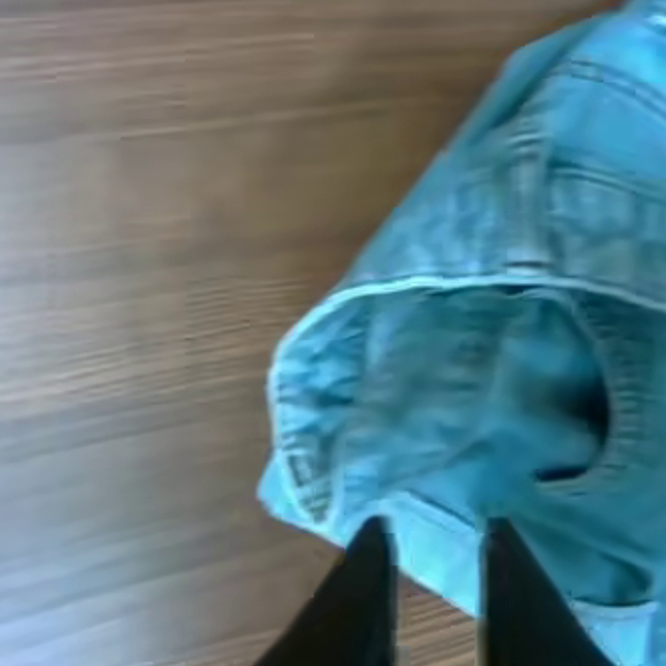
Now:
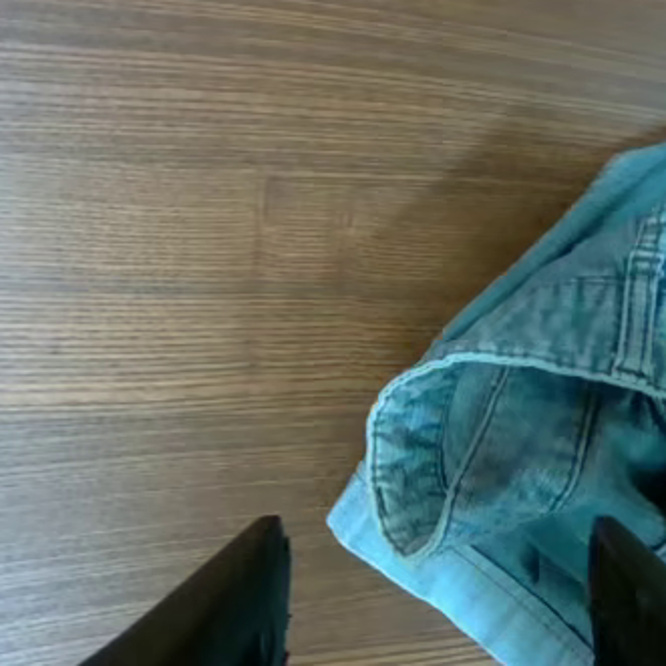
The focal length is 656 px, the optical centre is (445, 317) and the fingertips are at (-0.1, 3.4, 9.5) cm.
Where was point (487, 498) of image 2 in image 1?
[378, 446]
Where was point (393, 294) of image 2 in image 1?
[284, 246]
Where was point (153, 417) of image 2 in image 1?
[48, 414]
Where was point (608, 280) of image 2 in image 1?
[490, 176]
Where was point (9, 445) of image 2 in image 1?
out of view
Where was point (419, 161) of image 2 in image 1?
[282, 96]
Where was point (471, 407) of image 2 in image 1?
[384, 352]
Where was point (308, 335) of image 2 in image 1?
[197, 303]
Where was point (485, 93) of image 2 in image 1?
[346, 7]
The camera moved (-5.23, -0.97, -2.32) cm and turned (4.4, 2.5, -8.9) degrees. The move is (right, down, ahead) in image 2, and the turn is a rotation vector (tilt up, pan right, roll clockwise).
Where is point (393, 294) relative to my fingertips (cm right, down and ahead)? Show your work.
Same point in image 1: (284, 246)
Lens distortion: small
Corrected for the turn = (284, 246) rotated by (-4.4, -2.5, 8.9) degrees = (264, 270)
Shift in x = 264 - 393 = -129 px
Pixels from centre = 264 - 445 = -181 px
Depth = (focal length * move right - pixels from centre * move ahead) / shift = (656 * (-5.23) - (-181) * (-2.32)) / (-129) = (-3430.88 - 419.92) / (-129) = -3850.8 / (-129) = 29.9 cm
Right of the camera = (x - centre x) * depth / focal length = (393 - 445) * 29.9 / 656 = -2.4 cm
Down from the camera = (y - centre y) * depth / focal length = (294 - 317) * 29.9 / 656 = -1.0 cm
From the fingertips = (right, down, depth) - fingertips = (-2.4, -1.0, 29.9) - (-0.1, 3.4, 9.5) = (-2.3, -4.4, 20.4) cm
Between the fingers? no
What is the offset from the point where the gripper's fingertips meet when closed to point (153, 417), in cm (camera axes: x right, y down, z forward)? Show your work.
Same point in image 1: (48, 414)
Lens distortion: small
Corrected for the turn = (48, 414) rotated by (-4.4, -2.5, 8.9) degrees = (-12, 402)
Shift in x = -12 - 153 = -165 px
Pixels from centre = -12 - 445 = -457 px
Depth = (focal length * move right - pixels from centre * move ahead) / shift = (656 * (-5.23) - (-457) * (-2.32)) / (-165) = (-3430.88 - 1060.24) / (-165) = -4491.12 / (-165) = 27.2 cm
Right of the camera = (x - centre x) * depth / focal length = (153 - 445) * 27.2 / 656 = -12.1 cm
Down from the camera = (y - centre y) * depth / focal length = (417 - 317) * 27.2 / 656 = 4.1 cm
From the fingertips = (right, down, depth) - fingertips = (-12.1, 4.1, 27.2) - (-0.1, 3.4, 9.5) = (-12.0, 0.7, 17.7) cm
Between the fingers? no
